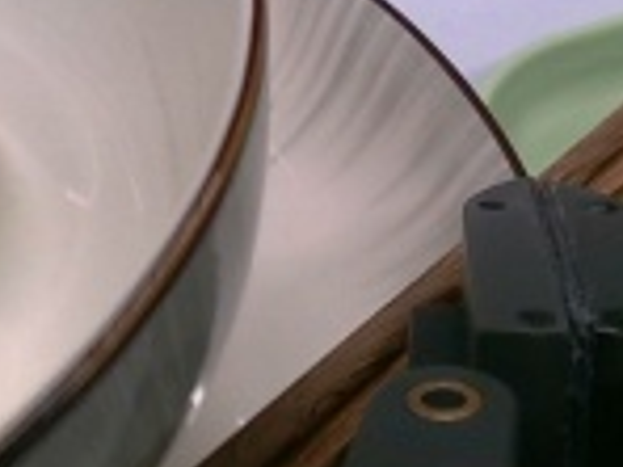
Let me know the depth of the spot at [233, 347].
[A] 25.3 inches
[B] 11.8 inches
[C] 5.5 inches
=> C
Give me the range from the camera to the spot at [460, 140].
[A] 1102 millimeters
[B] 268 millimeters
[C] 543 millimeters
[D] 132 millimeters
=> D
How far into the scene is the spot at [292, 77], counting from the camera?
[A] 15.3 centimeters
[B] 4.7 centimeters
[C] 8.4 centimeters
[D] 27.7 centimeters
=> A
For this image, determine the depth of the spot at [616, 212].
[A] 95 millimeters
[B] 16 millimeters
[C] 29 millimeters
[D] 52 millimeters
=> A
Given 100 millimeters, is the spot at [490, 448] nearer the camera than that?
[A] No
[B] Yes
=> B
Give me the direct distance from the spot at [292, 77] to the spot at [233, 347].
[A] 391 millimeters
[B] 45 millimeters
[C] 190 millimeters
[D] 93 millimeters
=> B
